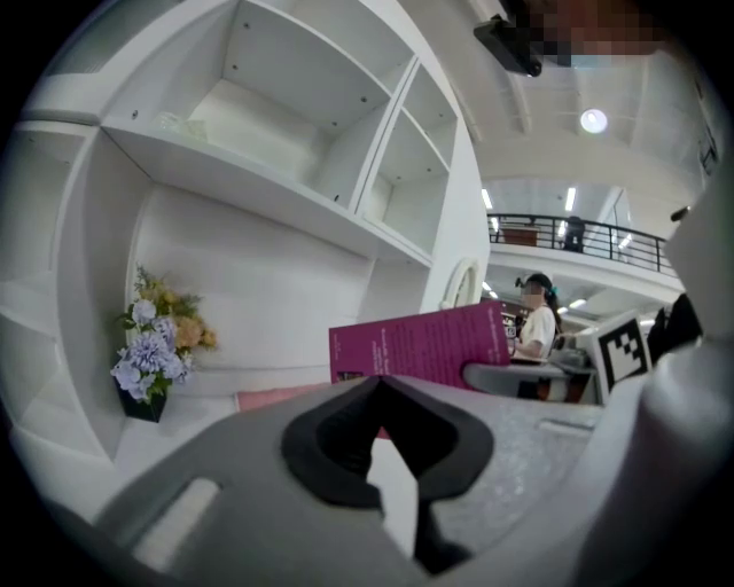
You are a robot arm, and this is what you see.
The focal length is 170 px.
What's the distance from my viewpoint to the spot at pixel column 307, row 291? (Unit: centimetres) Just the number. 51.2
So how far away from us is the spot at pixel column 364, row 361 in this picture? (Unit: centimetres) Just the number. 20.9
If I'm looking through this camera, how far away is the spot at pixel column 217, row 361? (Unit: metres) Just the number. 0.362
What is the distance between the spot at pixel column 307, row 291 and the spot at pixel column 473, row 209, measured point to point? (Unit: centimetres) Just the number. 152.5
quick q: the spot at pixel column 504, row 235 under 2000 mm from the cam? Nope.
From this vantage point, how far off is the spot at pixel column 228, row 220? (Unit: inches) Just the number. 12.9
